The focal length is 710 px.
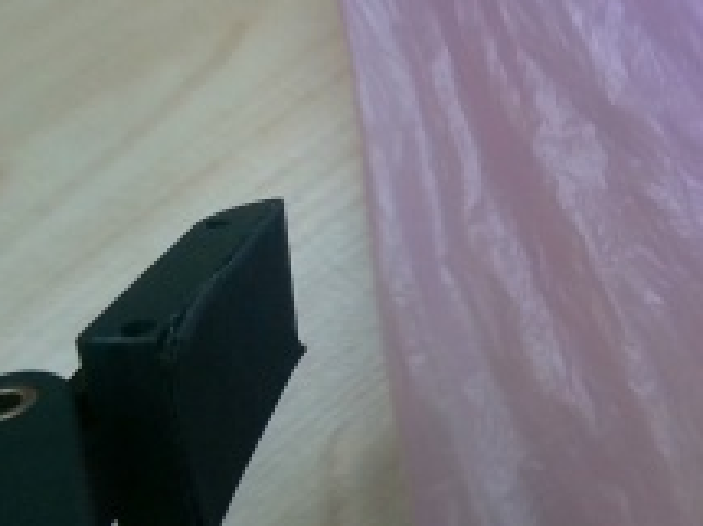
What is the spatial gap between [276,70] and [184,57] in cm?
2.4

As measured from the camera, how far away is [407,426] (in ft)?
0.481

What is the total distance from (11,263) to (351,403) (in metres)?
0.081

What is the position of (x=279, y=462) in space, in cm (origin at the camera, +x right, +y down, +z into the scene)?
(-1.3, 3.9, 14.5)

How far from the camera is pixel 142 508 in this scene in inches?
2.96

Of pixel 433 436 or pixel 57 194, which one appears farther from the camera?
pixel 57 194

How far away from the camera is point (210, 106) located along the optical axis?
18.5 cm

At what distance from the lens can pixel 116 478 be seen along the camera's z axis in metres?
0.074

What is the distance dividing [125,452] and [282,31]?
146 millimetres

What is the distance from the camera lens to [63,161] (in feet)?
0.592

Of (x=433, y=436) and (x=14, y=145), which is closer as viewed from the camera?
(x=433, y=436)

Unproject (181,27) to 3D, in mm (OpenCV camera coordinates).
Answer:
(-44, -63, 196)

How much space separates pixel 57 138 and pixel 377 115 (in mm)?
77

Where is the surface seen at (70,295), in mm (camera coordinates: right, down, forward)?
(-58, 7, 164)

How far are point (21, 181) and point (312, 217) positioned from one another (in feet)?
0.220

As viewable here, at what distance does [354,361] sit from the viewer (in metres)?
0.154

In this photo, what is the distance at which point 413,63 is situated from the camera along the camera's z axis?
0.624 ft

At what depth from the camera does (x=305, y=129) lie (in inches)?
7.14

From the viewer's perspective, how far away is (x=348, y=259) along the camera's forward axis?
0.165 metres

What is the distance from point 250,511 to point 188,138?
8.9cm
